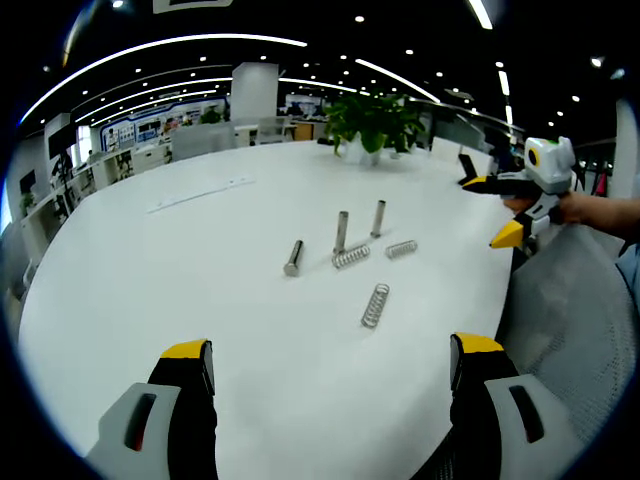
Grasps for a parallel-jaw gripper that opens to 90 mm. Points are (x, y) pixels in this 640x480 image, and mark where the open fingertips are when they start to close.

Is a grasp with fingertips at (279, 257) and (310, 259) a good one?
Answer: Yes

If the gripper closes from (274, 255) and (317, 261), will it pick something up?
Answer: Yes

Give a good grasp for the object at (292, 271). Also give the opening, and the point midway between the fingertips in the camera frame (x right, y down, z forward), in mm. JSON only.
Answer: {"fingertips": [[283, 256], [307, 260]], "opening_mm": 31, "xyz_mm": [-41, 20, 262]}

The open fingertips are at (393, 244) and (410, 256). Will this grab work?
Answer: Yes

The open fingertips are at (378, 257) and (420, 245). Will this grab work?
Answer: Yes

